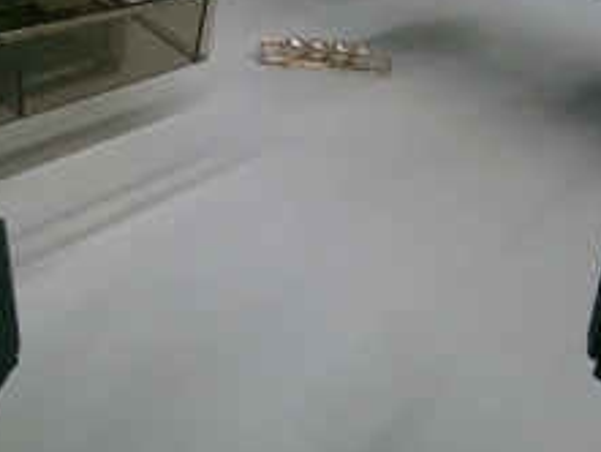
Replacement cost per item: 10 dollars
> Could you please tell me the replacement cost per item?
The replacement cost is 10 dollars per item.
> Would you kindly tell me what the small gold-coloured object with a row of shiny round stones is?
It looks like a decorative safety pin or brooch.
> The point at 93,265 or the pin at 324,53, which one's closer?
the point at 93,265
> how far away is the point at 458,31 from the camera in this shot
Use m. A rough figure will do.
0.40 m
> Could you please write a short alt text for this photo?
A wrist-camera view of a mostly empty white surface, with a couple of items near the top edge and dark gripper fingers at the sides.
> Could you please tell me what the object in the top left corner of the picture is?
A see-through, smoky plastic container
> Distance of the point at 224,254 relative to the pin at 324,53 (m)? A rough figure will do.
0.16 m
